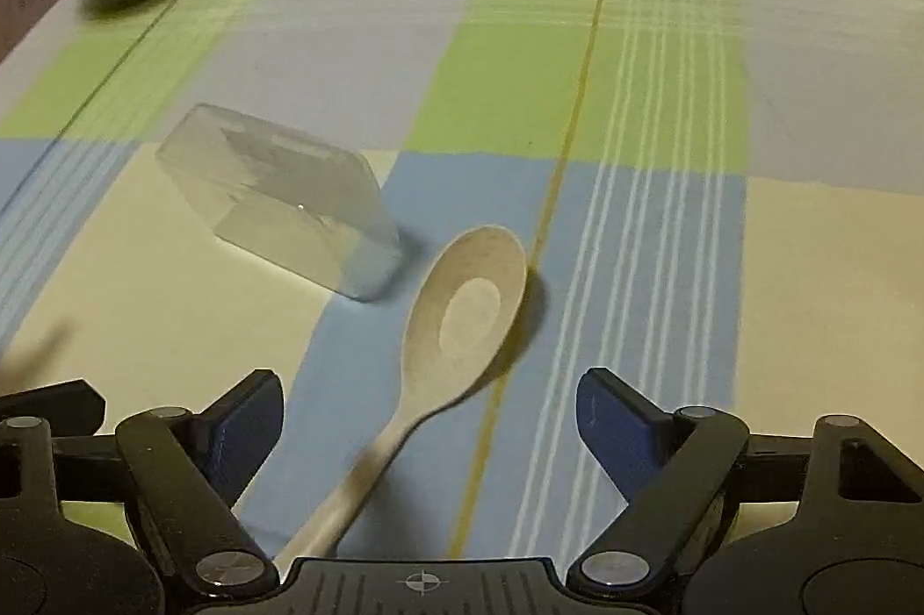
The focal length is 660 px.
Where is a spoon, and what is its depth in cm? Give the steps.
Pixel: (465, 310)
Opposite edges: (347, 529), (507, 229)
Span in pixels = √((507 − 347)² + (529 − 229)²) = 340 px
Physical span ≈ 10.5 cm
Distance from the camera = focal length × physical span ÷ span in pixels = 660 × 10.5 ÷ 340 = 20.4 cm
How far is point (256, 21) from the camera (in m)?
0.37
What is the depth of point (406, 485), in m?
0.19
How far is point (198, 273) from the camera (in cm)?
25.5
